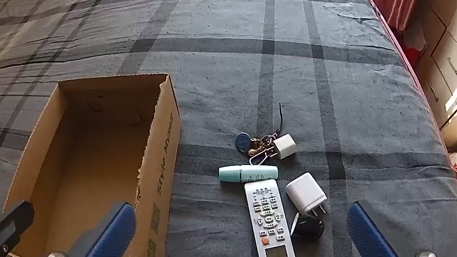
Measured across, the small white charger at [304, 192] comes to 0.04m.
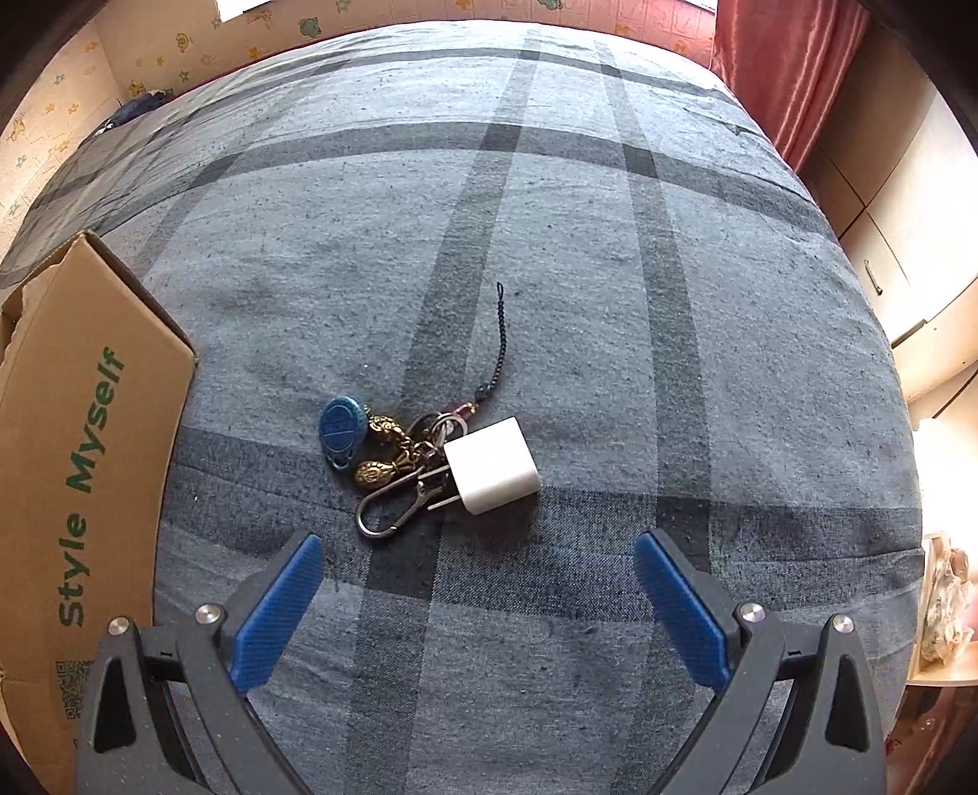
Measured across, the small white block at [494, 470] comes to 0.03m.
